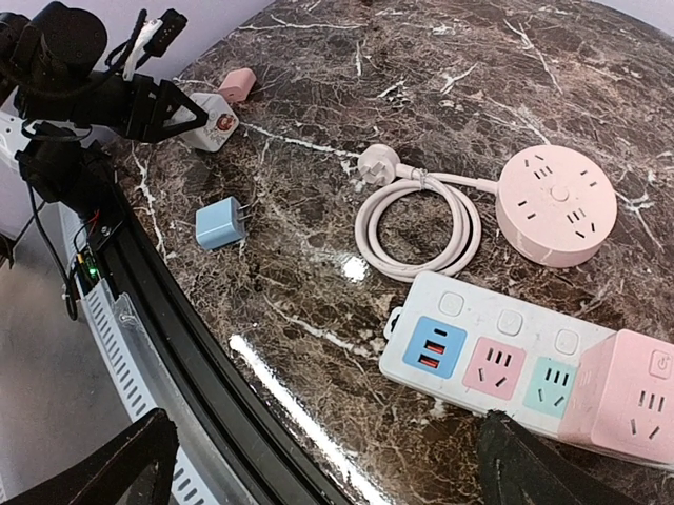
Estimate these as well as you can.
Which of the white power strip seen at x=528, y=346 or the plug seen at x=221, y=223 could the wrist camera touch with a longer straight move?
the plug

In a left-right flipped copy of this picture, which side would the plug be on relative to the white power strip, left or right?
right

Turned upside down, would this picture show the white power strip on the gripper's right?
no

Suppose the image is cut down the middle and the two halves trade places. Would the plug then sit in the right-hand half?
yes

